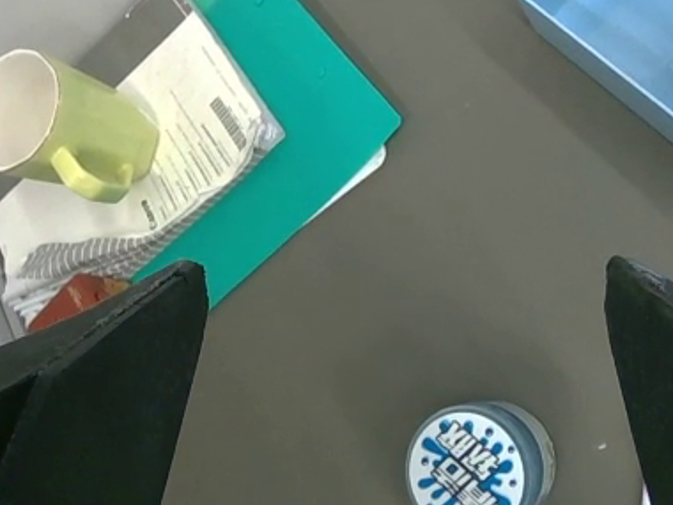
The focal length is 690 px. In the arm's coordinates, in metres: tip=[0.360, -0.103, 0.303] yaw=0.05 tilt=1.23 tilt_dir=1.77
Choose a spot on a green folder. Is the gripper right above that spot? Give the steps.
Green folder: pixel (335, 116)
Spot straight below the gripper: (595, 370)
Gap right in the image ≈ -0.161 m
Gap up in the image ≈ 0.178 m
Image right, in the arm's axes = (cos(yaw), sin(yaw)) = (cos(0.05), sin(0.05)) = (0.999, 0.050)
Image up, in the arm's axes = (-sin(yaw), cos(yaw)) = (-0.050, 0.999)
Move = gap right × image right + gap up × image up = -0.161 × (0.999, 0.050) + 0.178 × (-0.050, 0.999) = (-0.170, 0.170) m
New position = tip + move = (0.360, -0.103) + (-0.170, 0.170) = (0.190, 0.067) m
Distance to move = √((-0.170)² + 0.170²) = 0.240 m
Lined up (within 0.02 m)? 0.240 ≥ 0.02, so no
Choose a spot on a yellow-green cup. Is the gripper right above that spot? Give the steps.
Yellow-green cup: pixel (101, 140)
Spot straight below the gripper: (595, 370)
Gap right in the image ≈ -0.302 m
Gap up in the image ≈ 0.154 m
Image right, in the arm's axes = (cos(yaw), sin(yaw)) = (cos(0.05), sin(0.05)) = (0.999, 0.050)
Image up, in the arm's axes = (-sin(yaw), cos(yaw)) = (-0.050, 0.999)
Move = gap right × image right + gap up × image up = -0.302 × (0.999, 0.050) + 0.154 × (-0.050, 0.999) = (-0.309, 0.139) m
New position = tip + move = (0.360, -0.103) + (-0.309, 0.139) = (0.051, 0.036) m
Distance to move = √((-0.309)² + 0.139²) = 0.339 m
Lined up (within 0.02 m)? 0.339 ≥ 0.02, so no
